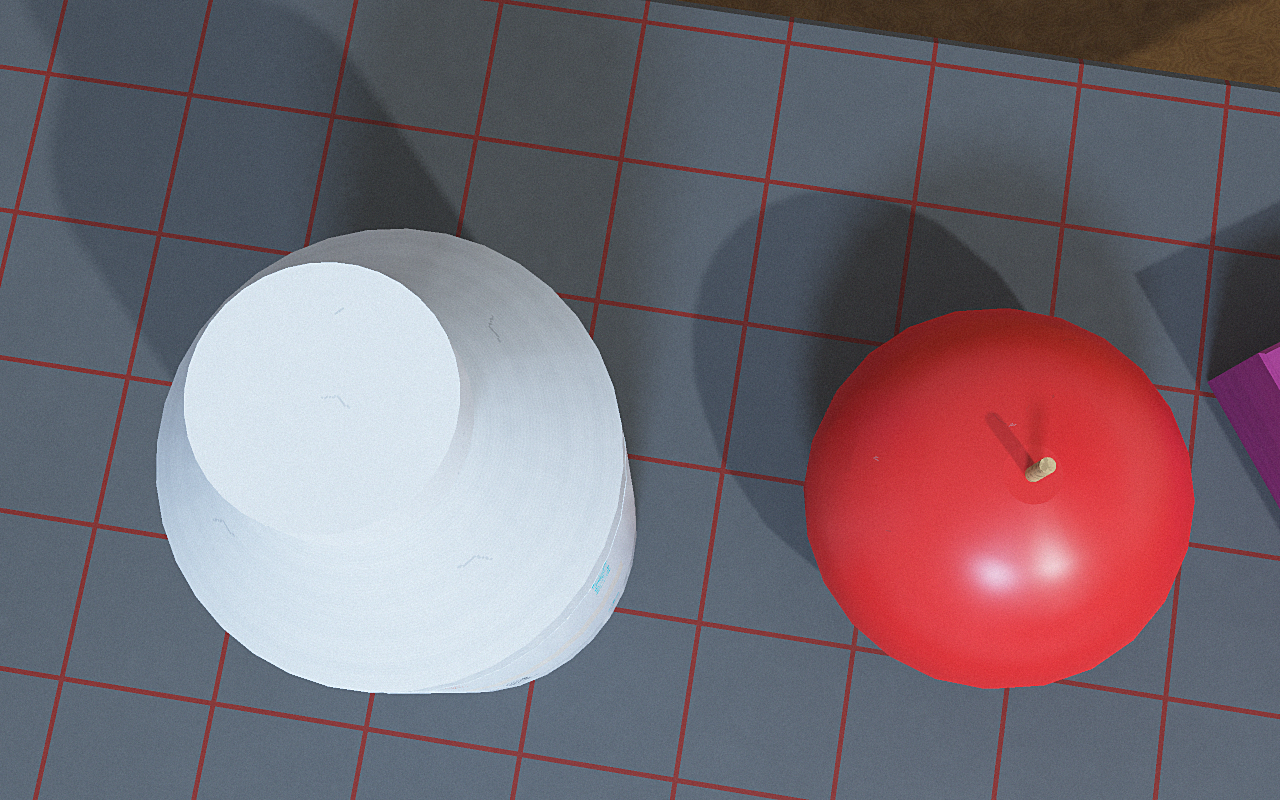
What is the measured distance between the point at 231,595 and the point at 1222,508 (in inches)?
7.74

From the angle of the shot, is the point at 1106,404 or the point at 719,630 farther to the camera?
the point at 719,630

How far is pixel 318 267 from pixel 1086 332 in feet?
0.487

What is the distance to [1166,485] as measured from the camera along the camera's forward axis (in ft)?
0.862

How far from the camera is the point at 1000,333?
0.884 ft

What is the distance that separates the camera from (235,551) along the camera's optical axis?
20.2 cm

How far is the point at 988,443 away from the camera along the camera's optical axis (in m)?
0.258

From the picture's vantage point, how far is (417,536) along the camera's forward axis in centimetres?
19.2

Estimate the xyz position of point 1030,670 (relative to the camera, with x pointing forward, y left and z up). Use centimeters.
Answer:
(26.8, -6.4, -4.4)

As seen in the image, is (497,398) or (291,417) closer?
(291,417)

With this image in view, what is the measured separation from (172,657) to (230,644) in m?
0.011

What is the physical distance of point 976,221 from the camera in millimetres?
327

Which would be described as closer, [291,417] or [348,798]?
[291,417]

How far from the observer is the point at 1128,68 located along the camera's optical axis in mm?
333

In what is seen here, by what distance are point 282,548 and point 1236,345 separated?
0.206 m

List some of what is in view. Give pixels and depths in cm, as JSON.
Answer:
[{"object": "bottle", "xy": [399, 468], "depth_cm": 17.5}]

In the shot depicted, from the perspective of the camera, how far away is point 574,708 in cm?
31.1

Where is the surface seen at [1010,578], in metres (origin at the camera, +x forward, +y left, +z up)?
(0.256, -0.058, -0.028)
